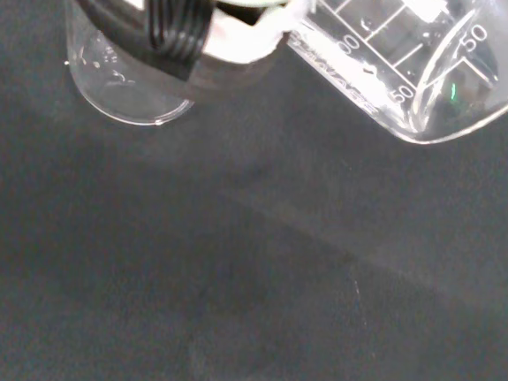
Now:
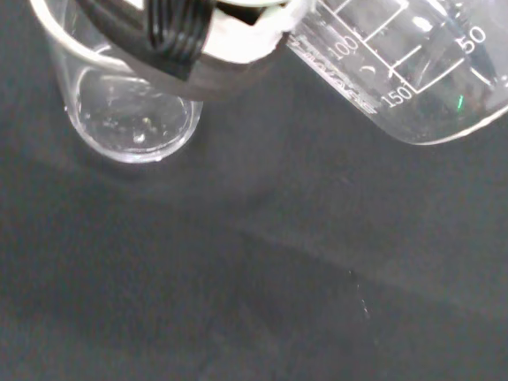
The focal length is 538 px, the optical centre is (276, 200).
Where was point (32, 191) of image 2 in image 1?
[26, 142]
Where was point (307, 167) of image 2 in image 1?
[307, 146]
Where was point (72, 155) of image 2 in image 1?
[70, 109]
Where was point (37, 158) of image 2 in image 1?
[34, 109]
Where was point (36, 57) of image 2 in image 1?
[40, 7]
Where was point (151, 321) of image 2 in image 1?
[143, 285]
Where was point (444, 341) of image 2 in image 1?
[431, 328]
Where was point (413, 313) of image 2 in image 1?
[403, 298]
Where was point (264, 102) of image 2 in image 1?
[268, 77]
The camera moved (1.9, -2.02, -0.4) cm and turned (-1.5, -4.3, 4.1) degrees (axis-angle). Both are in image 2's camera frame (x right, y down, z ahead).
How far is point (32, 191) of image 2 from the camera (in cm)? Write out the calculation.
Match in image 1: (26, 142)
Lens distortion: small
Corrected for the turn = (26, 142) rotated by (1.5, 4.3, -4.1) degrees = (69, 146)
Parallax in y = 146 - 191 = -45 px
Pixels from centre = 146 - 200 = -54 px
Depth = (focal length * move down - pixels from centre * move ahead) / parallax = (538 * (-2.02) - (-54) * (-0.4)) / (-45) = (-1086.76 - 21.6) / (-45) = -1108.36 / (-45) = 24.6 cm
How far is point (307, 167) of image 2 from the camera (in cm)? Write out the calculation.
Match in image 1: (307, 146)
Lens distortion: small
Corrected for the turn = (307, 146) rotated by (1.5, 4.3, -4.1) degrees = (343, 128)
Parallax in y = 128 - 167 = -39 px
Pixels from centre = 128 - 200 = -72 px
Depth = (focal length * move down - pixels from centre * move ahead) / parallax = (538 * (-2.02) - (-72) * (-0.4)) / (-39) = (-1086.76 - 28.8) / (-39) = -1115.56 / (-39) = 28.6 cm
